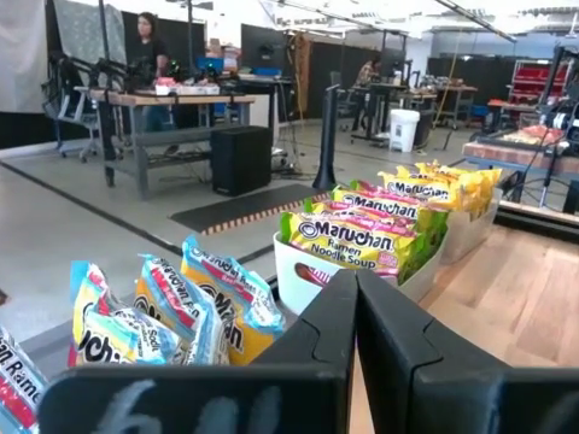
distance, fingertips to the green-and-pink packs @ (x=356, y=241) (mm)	265
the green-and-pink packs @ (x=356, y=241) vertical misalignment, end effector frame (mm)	down 91
